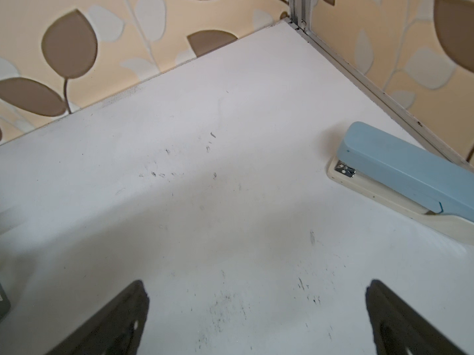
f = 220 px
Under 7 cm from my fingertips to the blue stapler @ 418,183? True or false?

false

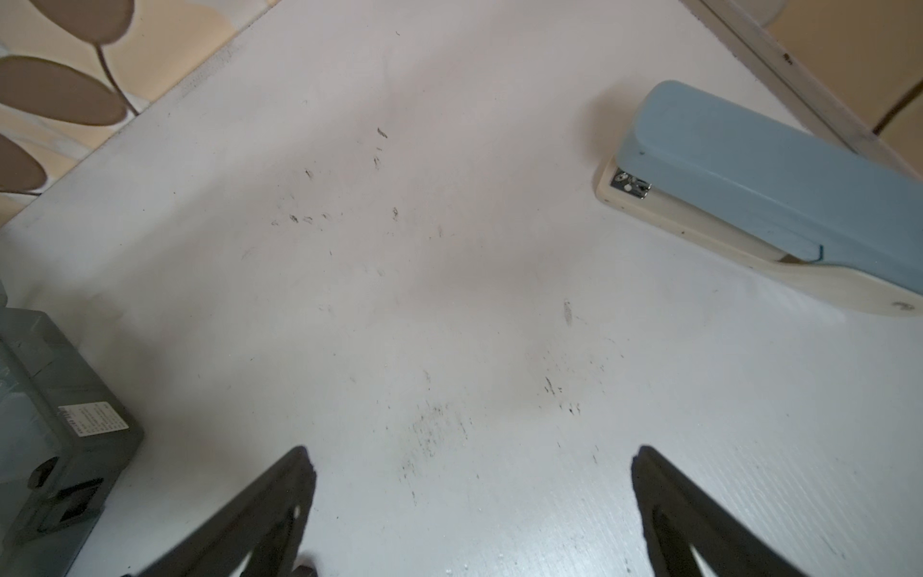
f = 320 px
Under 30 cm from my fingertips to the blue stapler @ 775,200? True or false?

true

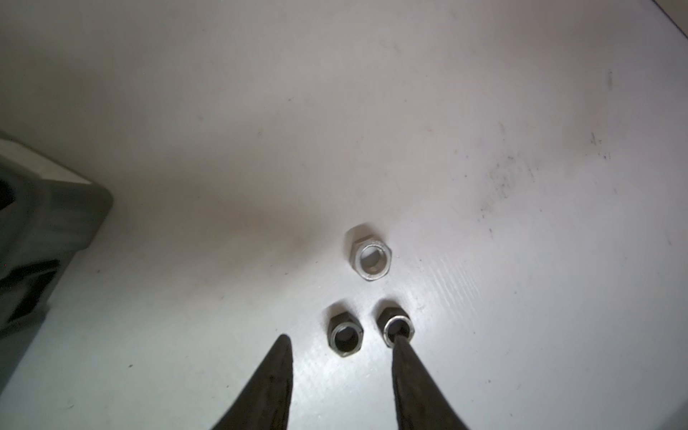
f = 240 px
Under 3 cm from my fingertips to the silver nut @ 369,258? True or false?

false

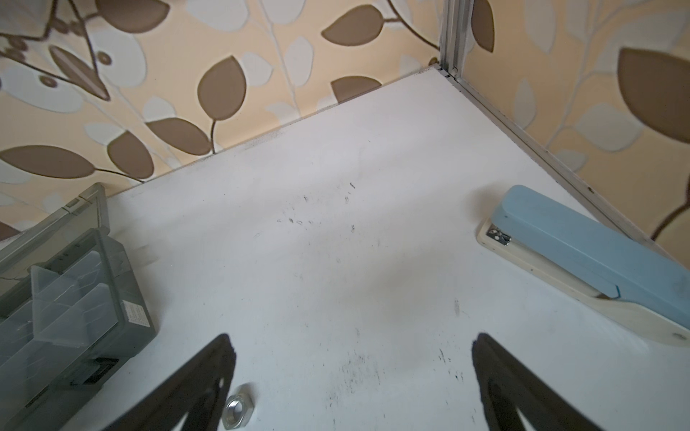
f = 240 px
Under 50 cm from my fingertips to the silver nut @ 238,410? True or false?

true

